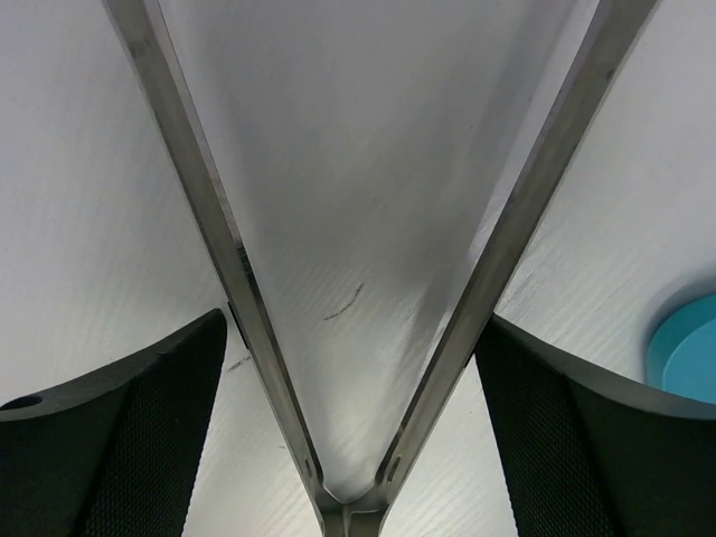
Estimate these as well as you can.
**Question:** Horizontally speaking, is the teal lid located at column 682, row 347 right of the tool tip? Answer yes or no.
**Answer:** Yes

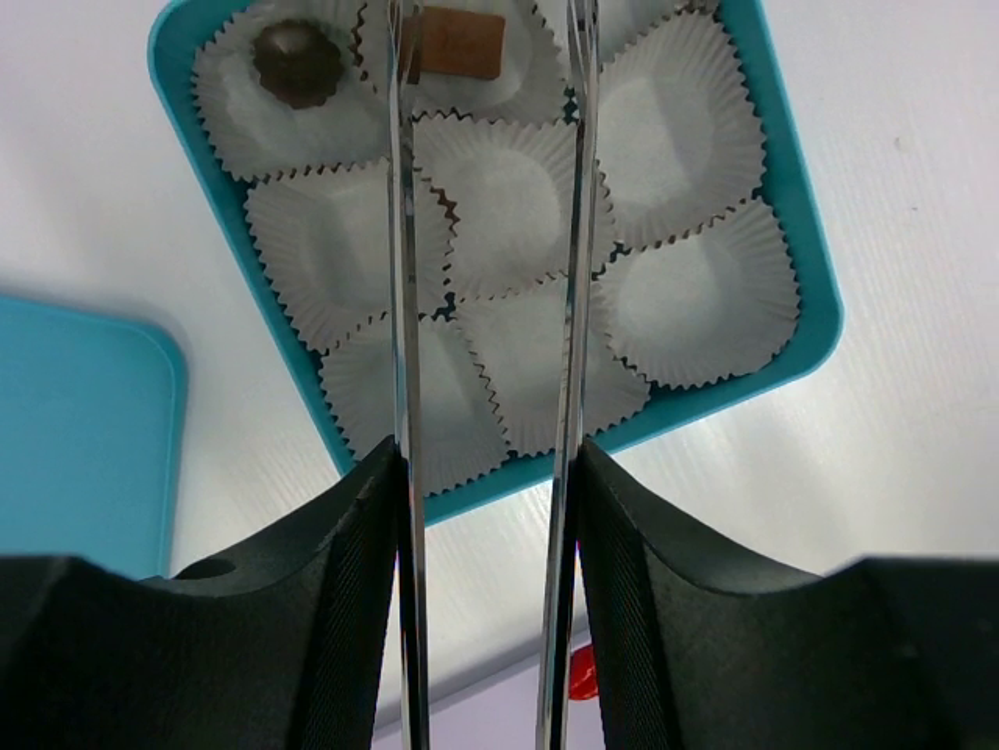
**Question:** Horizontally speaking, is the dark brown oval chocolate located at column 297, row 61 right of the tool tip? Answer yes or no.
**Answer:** No

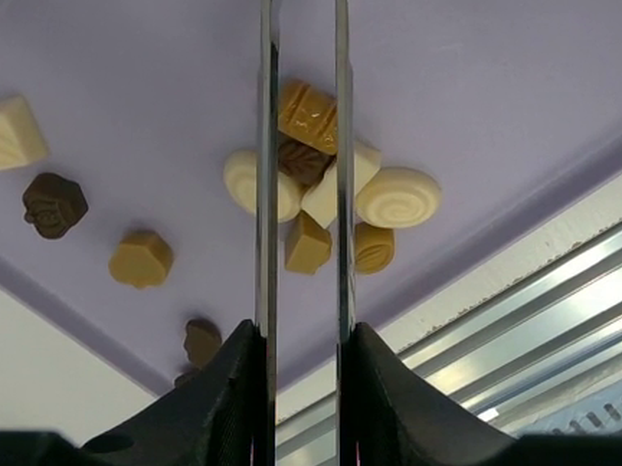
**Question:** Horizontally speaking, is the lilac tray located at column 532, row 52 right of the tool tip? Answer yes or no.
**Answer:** Yes

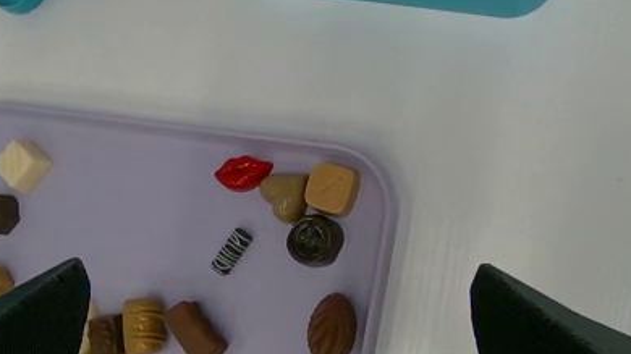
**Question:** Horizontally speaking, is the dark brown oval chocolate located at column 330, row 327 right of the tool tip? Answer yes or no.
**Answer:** Yes

